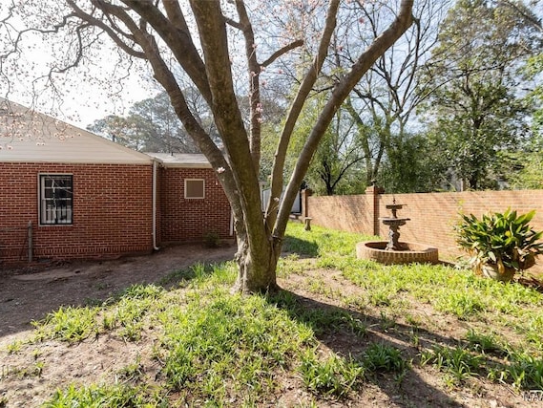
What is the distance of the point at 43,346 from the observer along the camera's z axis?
9.66 feet

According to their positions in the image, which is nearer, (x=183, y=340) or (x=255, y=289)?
(x=183, y=340)

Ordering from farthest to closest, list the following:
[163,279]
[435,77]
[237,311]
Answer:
[435,77]
[163,279]
[237,311]

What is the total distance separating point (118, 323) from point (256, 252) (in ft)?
6.01

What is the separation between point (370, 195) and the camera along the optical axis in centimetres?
951

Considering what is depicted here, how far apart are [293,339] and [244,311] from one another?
0.77 m

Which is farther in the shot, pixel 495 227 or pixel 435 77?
pixel 435 77

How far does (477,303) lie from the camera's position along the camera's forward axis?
3.45 meters

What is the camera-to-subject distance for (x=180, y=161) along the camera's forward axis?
9.59 metres

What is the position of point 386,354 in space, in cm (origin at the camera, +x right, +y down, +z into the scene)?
(106, 136, 248)

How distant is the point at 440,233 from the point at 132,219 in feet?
27.1

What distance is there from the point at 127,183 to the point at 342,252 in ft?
20.1

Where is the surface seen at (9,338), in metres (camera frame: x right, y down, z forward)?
(-3.10, 1.59, 3.35)

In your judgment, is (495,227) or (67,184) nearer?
(495,227)

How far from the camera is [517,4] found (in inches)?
408

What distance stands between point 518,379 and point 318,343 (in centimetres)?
159

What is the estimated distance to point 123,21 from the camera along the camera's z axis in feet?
12.7

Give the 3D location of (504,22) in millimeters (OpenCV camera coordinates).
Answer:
(9272, -7215, 10695)

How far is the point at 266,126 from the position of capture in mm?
14503

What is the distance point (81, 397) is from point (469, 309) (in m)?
4.08

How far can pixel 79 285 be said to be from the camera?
5483 millimetres

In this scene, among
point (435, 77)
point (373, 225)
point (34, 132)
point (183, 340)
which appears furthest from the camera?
point (435, 77)

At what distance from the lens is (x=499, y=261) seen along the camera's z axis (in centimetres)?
416
